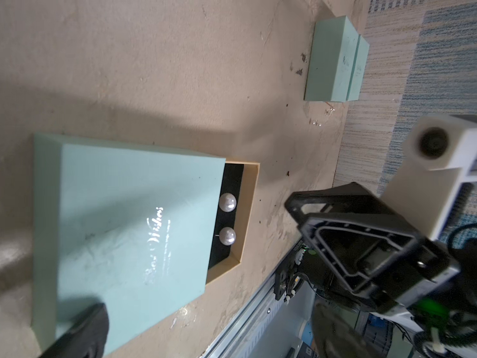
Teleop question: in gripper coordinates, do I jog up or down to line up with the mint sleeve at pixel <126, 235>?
up
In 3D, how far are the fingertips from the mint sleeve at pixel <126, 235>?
4.8 cm
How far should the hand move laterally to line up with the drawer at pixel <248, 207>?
right: 3.4 cm
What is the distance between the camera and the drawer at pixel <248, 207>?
19.6 cm
